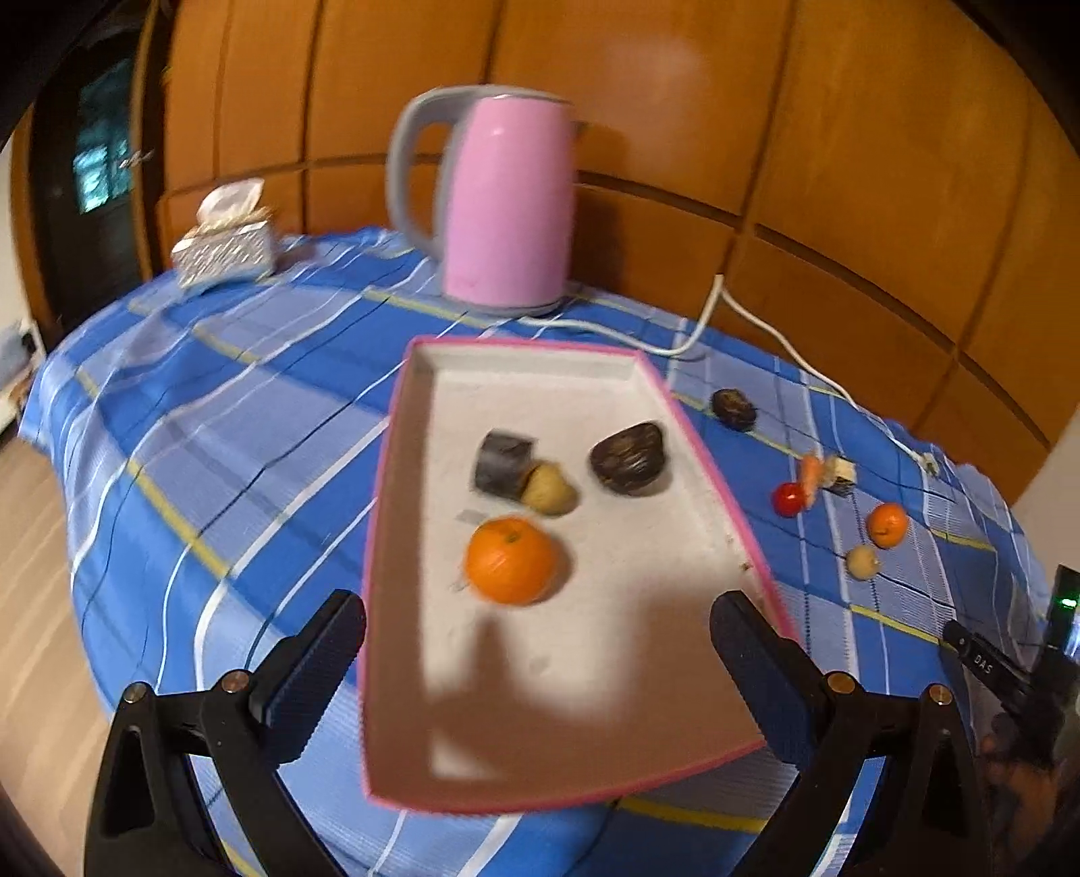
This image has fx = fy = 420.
Compared with the left side of the image, does the right side show less or more of the red tomato near [789, 500]? -> more
In the camera image, which way should you not move to go from the pink kettle toward the red tomato near [789, 500], right or left? -> left
Scanning this photo from top to bottom, which do you reach first, the pink kettle or the red tomato near [789, 500]? -> the pink kettle
